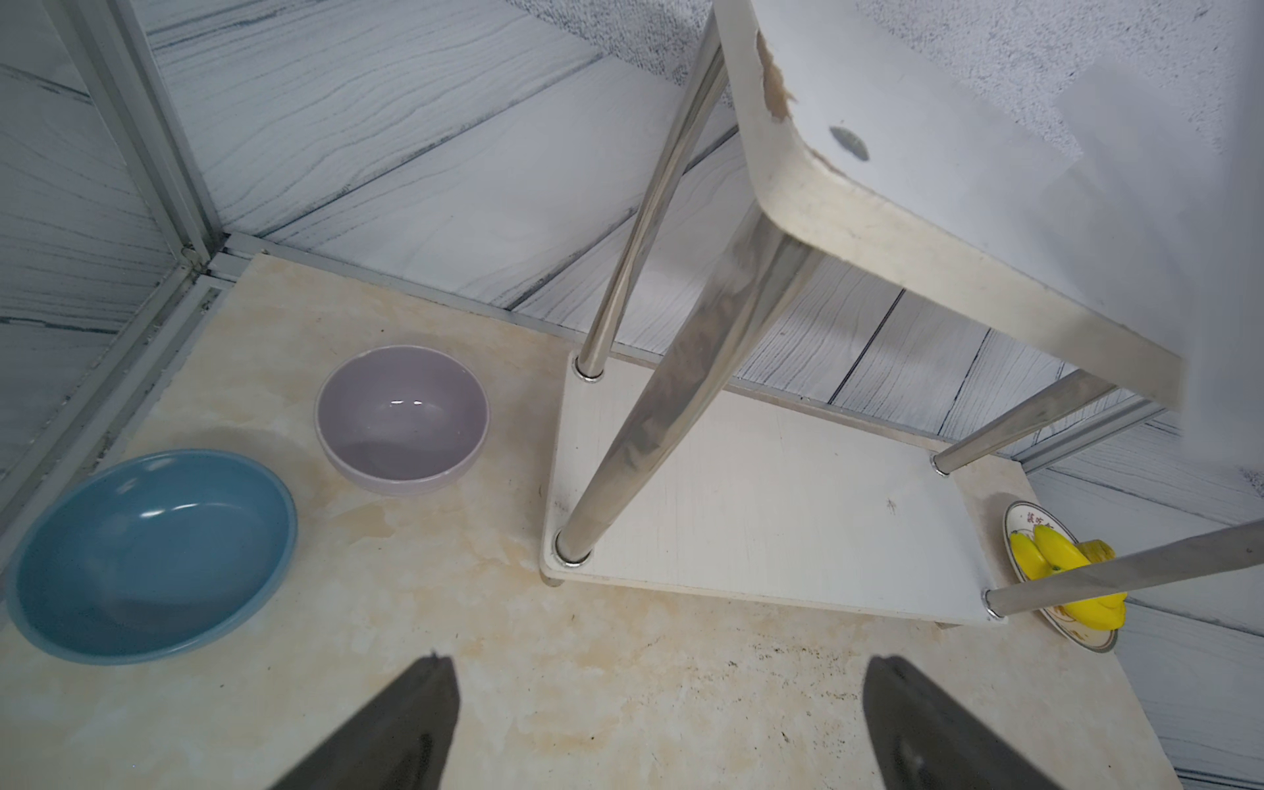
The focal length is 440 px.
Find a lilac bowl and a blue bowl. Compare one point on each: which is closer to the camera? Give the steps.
Lilac bowl: pixel (402, 416), depth ≈ 36.2 cm
Blue bowl: pixel (150, 553), depth ≈ 27.1 cm
Comparison: 27.1 < 36.2
Closer to the camera: blue bowl
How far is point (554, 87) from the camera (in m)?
0.340
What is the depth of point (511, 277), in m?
0.473
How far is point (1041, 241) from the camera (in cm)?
13.4
